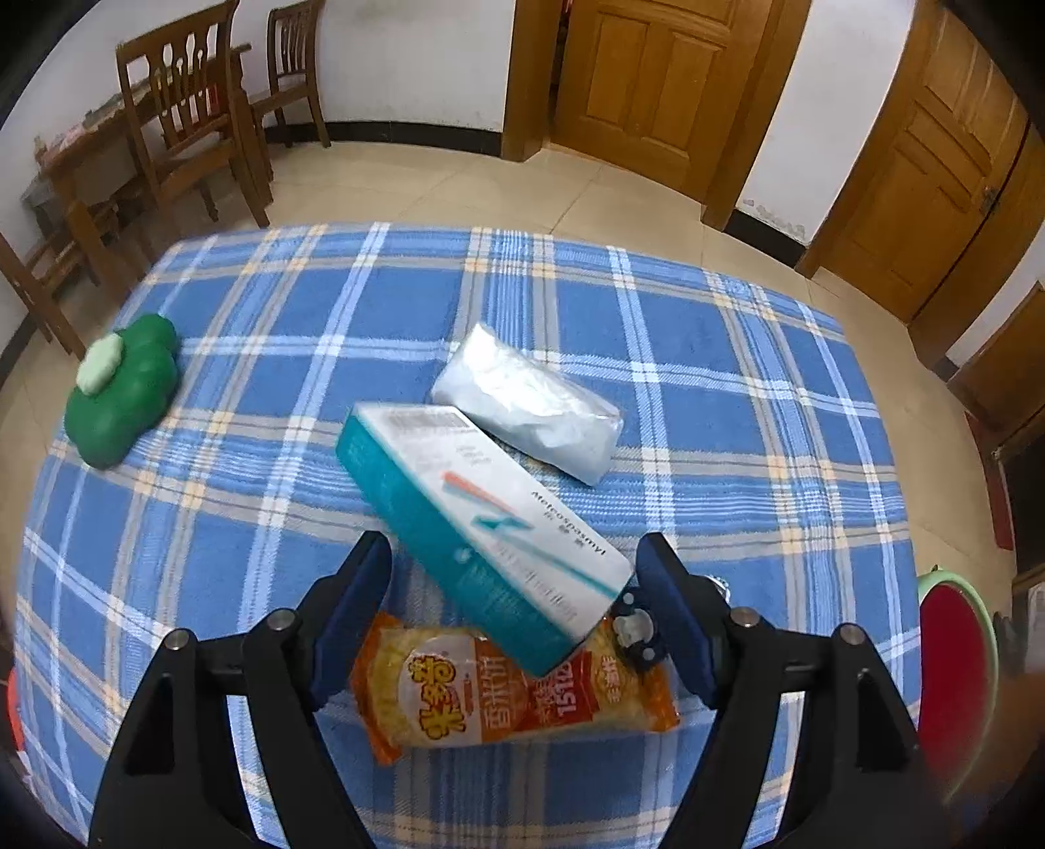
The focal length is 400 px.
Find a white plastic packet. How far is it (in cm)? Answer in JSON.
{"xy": [516, 399], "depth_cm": 14.0}
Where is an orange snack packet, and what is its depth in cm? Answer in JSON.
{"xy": [422, 685], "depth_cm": 9.4}
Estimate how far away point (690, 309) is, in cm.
21.3
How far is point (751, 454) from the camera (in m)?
0.167
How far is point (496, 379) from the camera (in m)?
0.143
